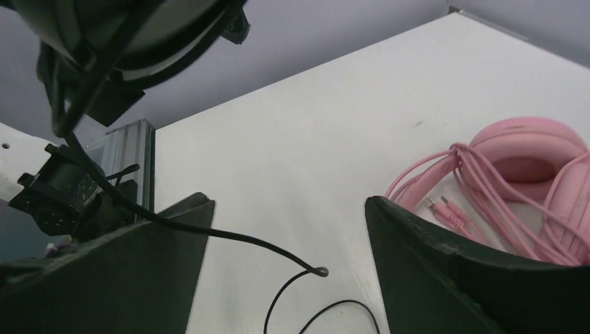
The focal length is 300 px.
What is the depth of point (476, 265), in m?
0.066
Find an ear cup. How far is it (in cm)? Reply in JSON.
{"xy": [529, 145], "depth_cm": 27.7}
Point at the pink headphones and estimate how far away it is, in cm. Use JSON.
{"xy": [523, 163], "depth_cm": 29.3}
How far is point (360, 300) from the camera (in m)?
0.309
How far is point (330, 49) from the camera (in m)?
0.678
